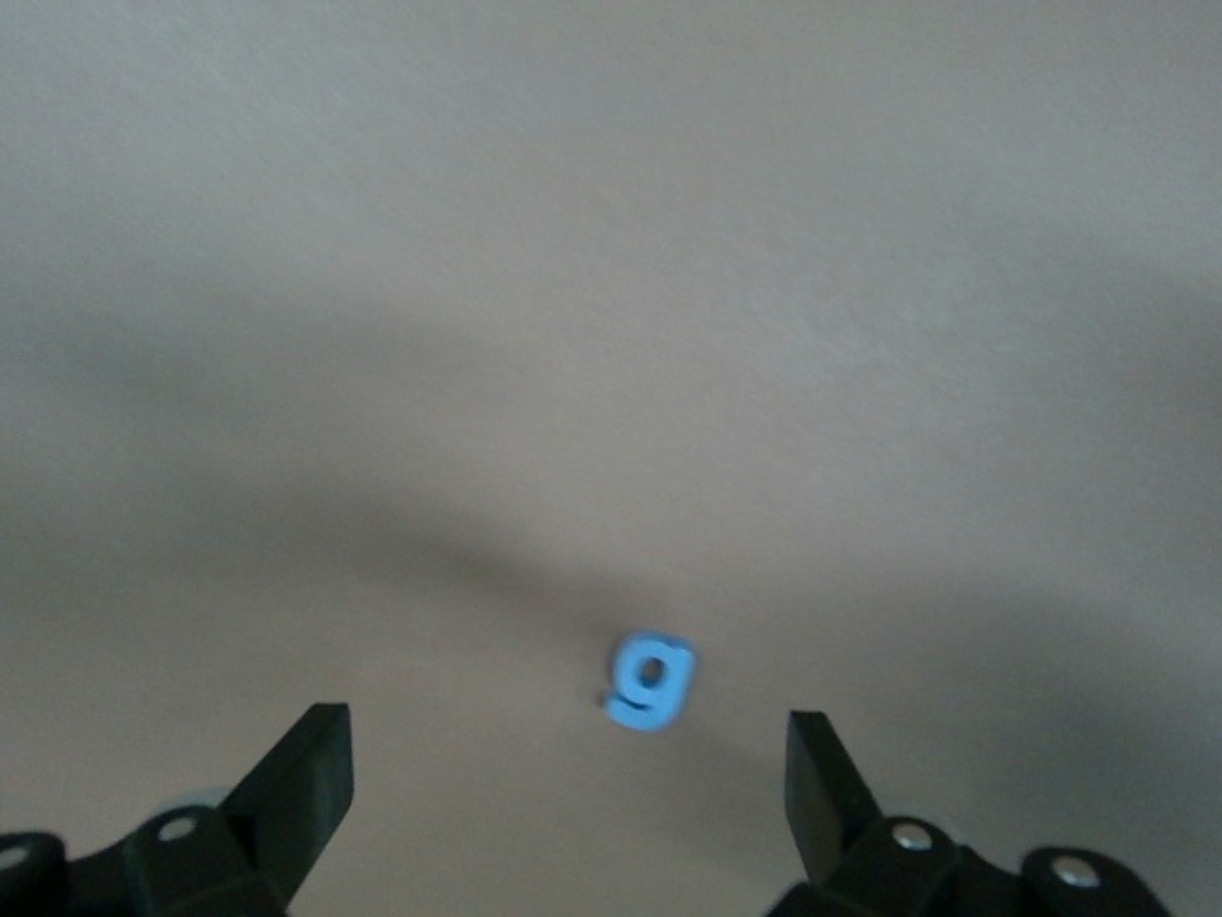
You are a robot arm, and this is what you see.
Quick check: the small blue foam letter wider than 2 in? (Y/N)
=> N
